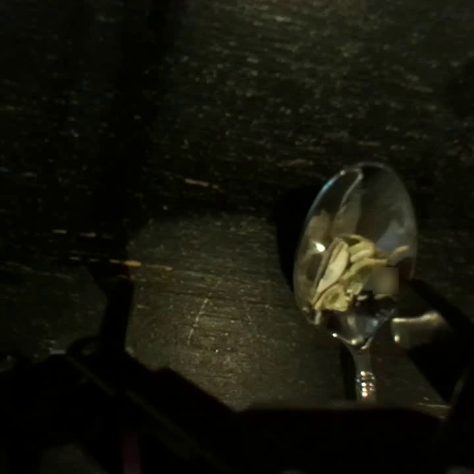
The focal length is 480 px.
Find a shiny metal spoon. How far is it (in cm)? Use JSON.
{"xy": [356, 249], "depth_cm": 14.9}
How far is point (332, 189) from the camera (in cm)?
14.3
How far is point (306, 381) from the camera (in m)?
0.19
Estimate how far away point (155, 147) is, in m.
0.16
